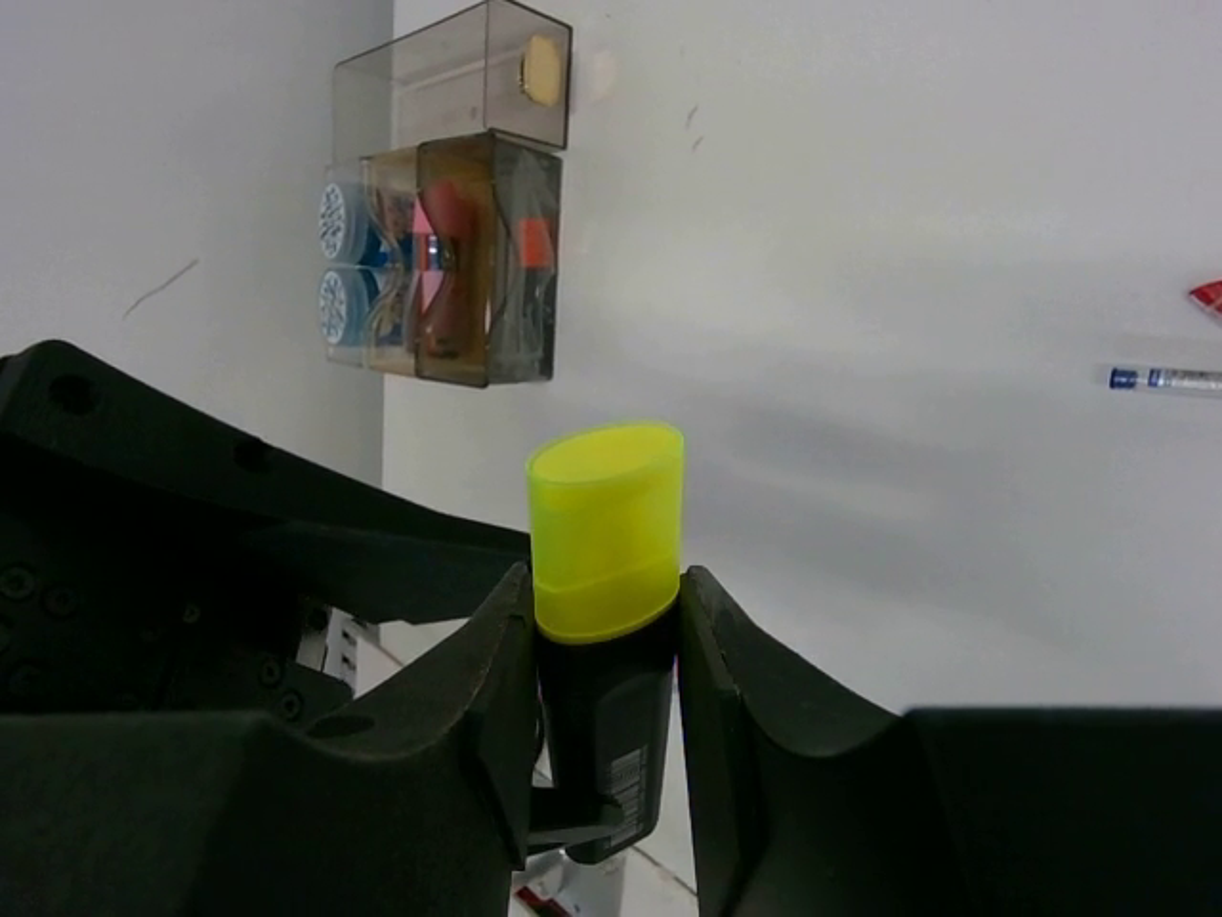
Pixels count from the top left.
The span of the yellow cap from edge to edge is 2.3 cm.
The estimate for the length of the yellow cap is 3.3 cm.
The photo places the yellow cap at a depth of 10.9 cm.
